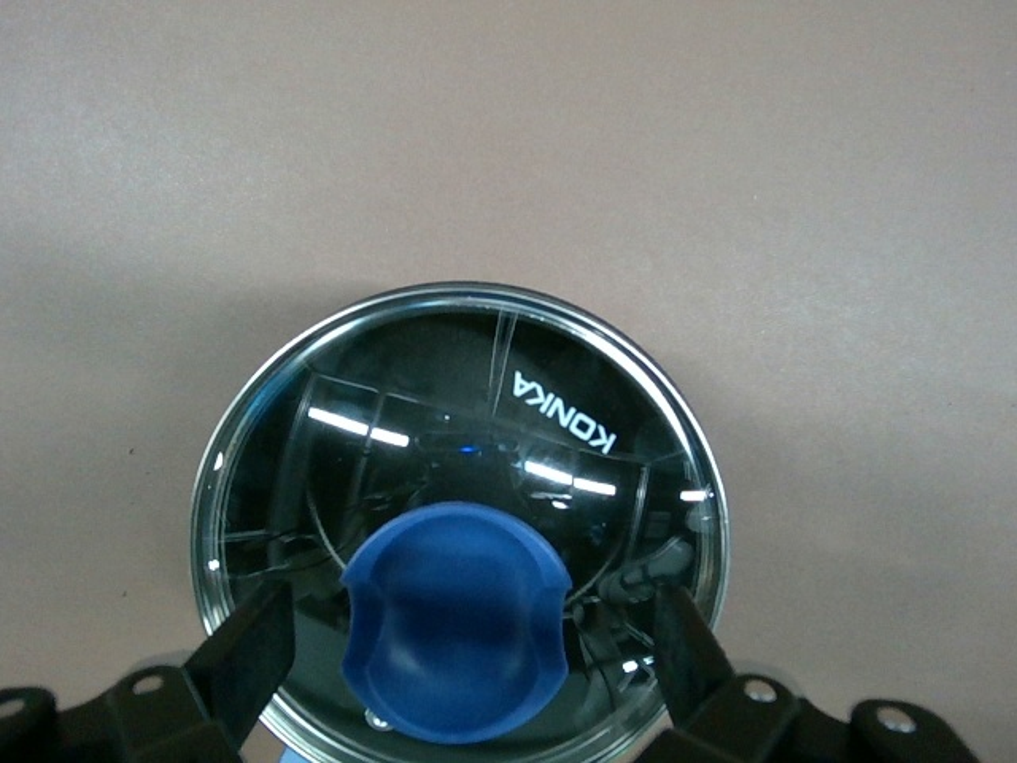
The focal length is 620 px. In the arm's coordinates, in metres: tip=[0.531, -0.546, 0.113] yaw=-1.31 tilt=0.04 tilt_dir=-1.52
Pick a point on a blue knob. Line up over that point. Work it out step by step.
Blue knob: at (456, 622)
Going straight down, the gripper lands at: (474, 621)
Gap right in the picture ≈ -0.004 m
Gap up in the picture ≈ 0.007 m
Picture right, in the arm's axes = (cos(yaw), sin(yaw)) = (cos(-1.31), sin(-1.31)) = (0.258, -0.966)
Picture up, in the arm's axes = (-sin(yaw), cos(yaw)) = (0.966, 0.258)
Move = gap right × picture right + gap up × picture up = -0.004 × (0.258, -0.966) + 0.007 × (0.966, 0.258) = (0.006, 0.006) m
New position = tip + move = (0.531, -0.546) + (0.006, 0.006) = (0.537, -0.540) m
Distance to move = √(0.006² + 0.006²) = 0.008 m
Lined up to begin with (within 0.02 m)? 0.008 < 0.02, so yes
